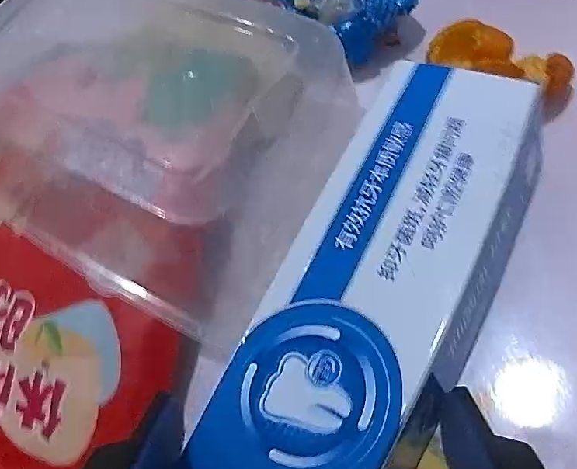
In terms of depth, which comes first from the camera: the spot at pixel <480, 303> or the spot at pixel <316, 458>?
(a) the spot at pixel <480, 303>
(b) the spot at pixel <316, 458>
(b) the spot at pixel <316, 458>
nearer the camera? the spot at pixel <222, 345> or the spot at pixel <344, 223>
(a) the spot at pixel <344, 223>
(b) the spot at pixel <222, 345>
(a) the spot at pixel <344, 223>
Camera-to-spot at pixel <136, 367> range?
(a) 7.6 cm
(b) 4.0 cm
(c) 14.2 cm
(c) 14.2 cm
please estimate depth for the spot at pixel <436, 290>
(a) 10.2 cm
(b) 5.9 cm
(a) 10.2 cm
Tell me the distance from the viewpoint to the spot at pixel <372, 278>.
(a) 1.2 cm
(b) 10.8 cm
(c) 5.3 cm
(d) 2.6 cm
(b) 10.8 cm
